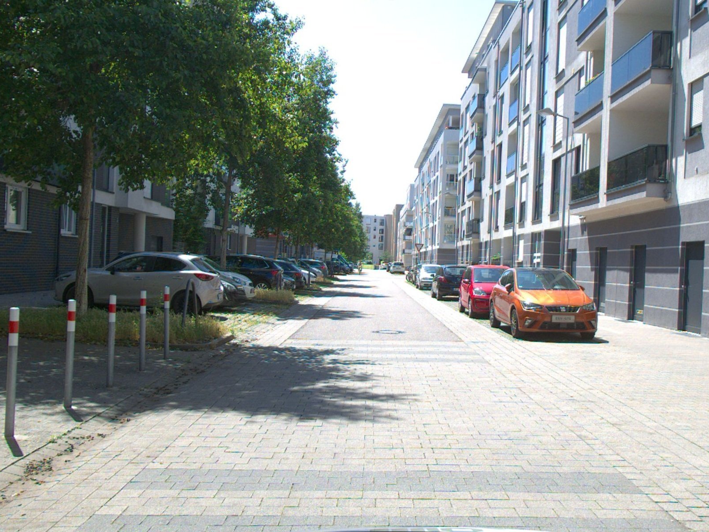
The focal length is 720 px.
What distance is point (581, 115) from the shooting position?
80.4 ft

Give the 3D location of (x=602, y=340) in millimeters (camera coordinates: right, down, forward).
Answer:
(5185, 1482, 14742)

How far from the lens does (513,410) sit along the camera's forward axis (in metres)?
7.53

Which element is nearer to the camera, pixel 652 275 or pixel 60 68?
pixel 60 68

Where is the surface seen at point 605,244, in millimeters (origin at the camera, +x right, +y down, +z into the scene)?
(8289, -680, 23270)

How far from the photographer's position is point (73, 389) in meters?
8.34

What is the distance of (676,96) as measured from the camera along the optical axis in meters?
18.0

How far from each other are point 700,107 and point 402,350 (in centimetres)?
992

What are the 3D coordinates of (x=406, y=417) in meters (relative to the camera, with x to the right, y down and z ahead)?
(0.52, 1.44, 7.12)

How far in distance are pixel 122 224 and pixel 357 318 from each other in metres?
18.0

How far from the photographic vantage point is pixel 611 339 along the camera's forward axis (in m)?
14.9

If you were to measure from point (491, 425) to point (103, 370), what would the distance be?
5340mm

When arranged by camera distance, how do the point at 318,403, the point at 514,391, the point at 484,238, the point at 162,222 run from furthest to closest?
the point at 484,238 > the point at 162,222 > the point at 514,391 > the point at 318,403

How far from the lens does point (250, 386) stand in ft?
29.2

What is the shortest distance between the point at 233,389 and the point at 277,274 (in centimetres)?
1888

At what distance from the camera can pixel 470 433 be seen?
6428 millimetres

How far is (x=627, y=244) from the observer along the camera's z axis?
69.4 feet

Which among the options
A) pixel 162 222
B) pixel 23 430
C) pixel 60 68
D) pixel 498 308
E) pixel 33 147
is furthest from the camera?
pixel 162 222

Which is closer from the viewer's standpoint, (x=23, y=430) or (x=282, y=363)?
(x=23, y=430)

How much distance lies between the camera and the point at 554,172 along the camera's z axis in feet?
100

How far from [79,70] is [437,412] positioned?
735 cm

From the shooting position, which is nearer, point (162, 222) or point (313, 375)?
point (313, 375)

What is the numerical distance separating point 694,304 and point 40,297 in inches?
710
